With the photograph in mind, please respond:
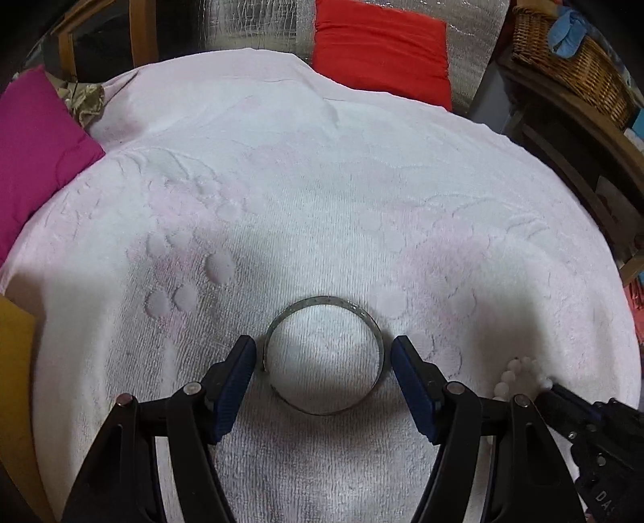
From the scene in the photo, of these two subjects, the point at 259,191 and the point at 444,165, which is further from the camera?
the point at 444,165

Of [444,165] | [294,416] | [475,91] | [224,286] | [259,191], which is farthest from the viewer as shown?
[475,91]

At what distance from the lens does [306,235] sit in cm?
14.8

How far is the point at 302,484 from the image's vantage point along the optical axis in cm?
8.0

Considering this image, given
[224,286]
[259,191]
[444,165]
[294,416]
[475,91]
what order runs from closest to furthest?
[294,416], [224,286], [259,191], [444,165], [475,91]

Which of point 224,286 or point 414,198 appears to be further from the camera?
point 414,198

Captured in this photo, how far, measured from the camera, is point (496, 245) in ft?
0.52

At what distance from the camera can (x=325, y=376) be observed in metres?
0.11

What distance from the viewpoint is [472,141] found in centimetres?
29.6

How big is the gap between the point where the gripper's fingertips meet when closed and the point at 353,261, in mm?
48

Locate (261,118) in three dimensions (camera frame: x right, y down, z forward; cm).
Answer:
(-7.3, -19.2, 25.0)

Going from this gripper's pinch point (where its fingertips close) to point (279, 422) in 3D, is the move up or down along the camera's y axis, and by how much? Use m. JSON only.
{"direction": "down", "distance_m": 0.031}

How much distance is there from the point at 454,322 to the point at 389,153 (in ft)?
0.57

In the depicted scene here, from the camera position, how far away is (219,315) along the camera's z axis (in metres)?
0.12

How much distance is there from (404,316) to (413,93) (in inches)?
24.78

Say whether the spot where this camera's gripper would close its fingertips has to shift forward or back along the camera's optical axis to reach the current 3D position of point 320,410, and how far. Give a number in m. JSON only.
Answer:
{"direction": "back", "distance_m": 0.029}

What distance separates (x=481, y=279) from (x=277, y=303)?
0.13 m

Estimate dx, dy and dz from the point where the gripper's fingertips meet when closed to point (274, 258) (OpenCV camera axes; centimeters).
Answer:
(-2.6, -4.5, 0.8)

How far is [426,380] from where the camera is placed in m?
0.08

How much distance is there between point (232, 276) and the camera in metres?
0.13

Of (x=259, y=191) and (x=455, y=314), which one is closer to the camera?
(x=455, y=314)

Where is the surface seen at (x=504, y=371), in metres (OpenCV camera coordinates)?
(0.109, 0.057, 0.108)

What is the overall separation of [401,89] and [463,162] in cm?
40.6

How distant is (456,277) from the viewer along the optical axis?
140 mm

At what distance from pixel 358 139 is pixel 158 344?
0.816ft

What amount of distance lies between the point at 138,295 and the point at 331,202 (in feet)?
0.45

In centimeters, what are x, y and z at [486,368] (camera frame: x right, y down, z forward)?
(9.4, 5.2, 11.0)
